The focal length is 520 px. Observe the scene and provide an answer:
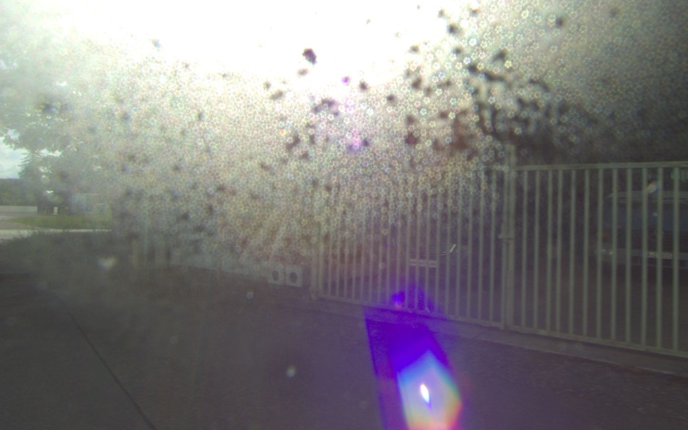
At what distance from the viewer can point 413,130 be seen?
62.3ft

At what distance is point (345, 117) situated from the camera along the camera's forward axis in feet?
51.8

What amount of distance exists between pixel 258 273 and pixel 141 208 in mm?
3185

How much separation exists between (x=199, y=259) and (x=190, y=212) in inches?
73.7

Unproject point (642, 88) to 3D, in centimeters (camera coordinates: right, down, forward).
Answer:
(805, -328, 1352)

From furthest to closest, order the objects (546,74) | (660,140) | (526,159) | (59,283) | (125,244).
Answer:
(660,140) → (546,74) → (125,244) → (59,283) → (526,159)

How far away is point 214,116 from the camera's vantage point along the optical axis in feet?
39.6

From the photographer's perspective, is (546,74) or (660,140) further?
(660,140)

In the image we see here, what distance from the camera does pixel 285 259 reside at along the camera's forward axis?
8.93 m

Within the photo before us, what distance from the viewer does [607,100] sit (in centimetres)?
1476

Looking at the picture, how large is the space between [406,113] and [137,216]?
35.7ft

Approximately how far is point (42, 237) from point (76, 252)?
5363mm

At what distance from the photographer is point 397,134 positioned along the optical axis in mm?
17929

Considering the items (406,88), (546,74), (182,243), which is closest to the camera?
(182,243)

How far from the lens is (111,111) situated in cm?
1740

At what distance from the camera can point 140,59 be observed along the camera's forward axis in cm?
990

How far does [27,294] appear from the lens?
802 cm

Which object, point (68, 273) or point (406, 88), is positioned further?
point (406, 88)

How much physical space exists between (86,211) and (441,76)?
3120 cm

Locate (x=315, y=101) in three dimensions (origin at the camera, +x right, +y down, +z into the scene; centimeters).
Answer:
(-78, -308, 1457)

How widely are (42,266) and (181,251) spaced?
237cm

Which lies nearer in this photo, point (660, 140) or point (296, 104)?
point (296, 104)

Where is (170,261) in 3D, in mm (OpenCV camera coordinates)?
(-3449, 879, 10662)
